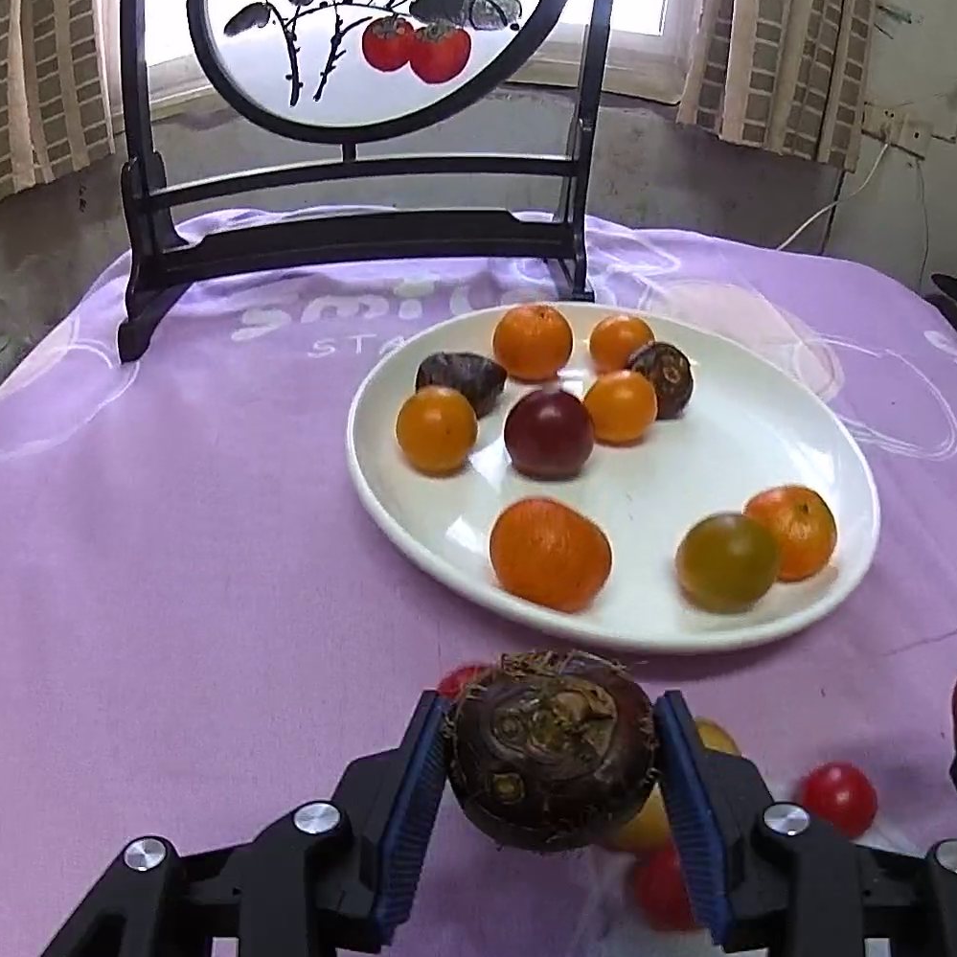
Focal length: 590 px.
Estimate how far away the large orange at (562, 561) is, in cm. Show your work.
Actual size: about 4.3 cm
Opposite edges: (493, 526), (604, 582)
Apparent size = sqrt((604 - 493)^2 + (582 - 526)^2) = 124 px
Distance from the camera = focal length * actual size / apparent size = 590 * 4.3 / 124 = 20.5 cm
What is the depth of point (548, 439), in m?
0.25
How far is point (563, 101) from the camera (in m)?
0.78
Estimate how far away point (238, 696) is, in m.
0.19
